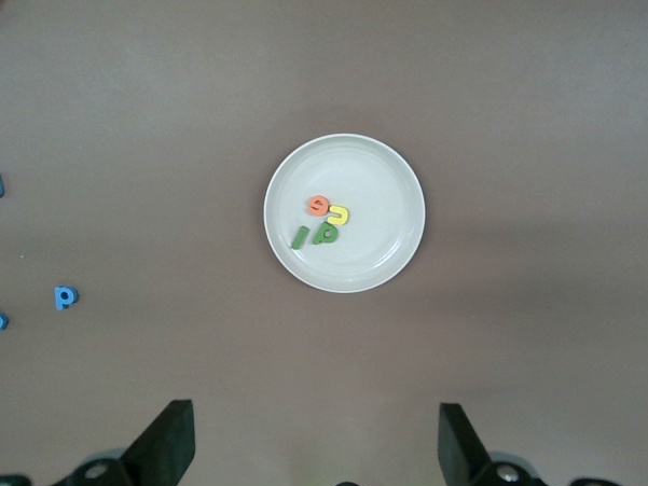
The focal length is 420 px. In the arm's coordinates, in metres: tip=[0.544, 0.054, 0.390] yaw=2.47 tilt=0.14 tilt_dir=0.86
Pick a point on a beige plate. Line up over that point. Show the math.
Beige plate: pixel (376, 231)
Where the gripper would land: (337, 230)
Error right in the image ≈ 0.050 m
Error up in the image ≈ -0.002 m
Image right, in the arm's axes = (cos(yaw), sin(yaw)) = (cos(2.47), sin(2.47)) = (-0.783, 0.622)
Image up, in the arm's axes = (-sin(yaw), cos(yaw)) = (-0.622, -0.783)
Move = error right × image right + error up × image up = 0.050 × (-0.783, 0.622) + (-0.002) × (-0.622, -0.783) = (-0.038, 0.033) m
Target = tip + move = (0.544, 0.054) + (-0.038, 0.033) = (0.506, 0.087) m
Distance to move = √((-0.038)² + 0.033²) = 0.050 m
Lined up to begin with (within 0.02 m)? 0.050 ≥ 0.02, so no
